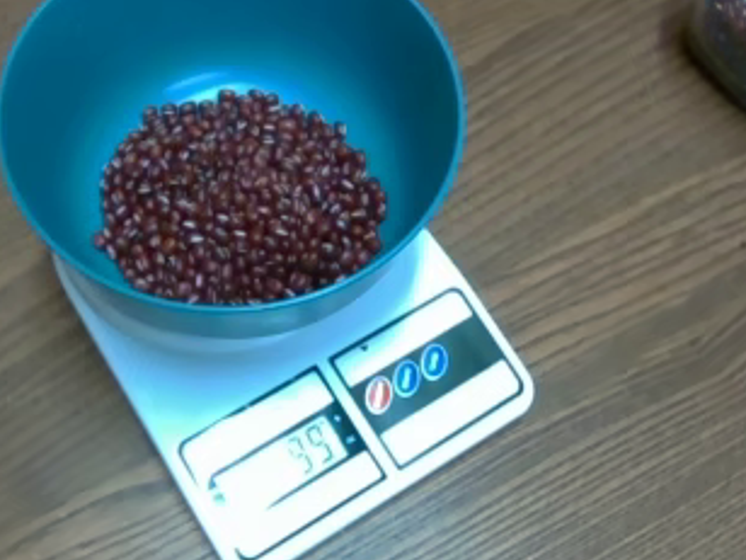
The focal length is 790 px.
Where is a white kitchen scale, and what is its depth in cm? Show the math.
Pixel: (303, 420)
Opposite edges: (146, 426), (444, 254)
Apparent size = √((444 - 146)² + (426 - 254)²) = 344 px
Physical size ≈ 15.0 cm
Depth = focal length · physical size / apparent size = 790 · 15.0 / 344 = 34.4 cm
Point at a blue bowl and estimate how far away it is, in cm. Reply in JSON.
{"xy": [168, 25], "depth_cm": 33.3}
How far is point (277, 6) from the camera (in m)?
0.333
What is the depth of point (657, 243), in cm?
38.7
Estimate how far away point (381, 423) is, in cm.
33.1
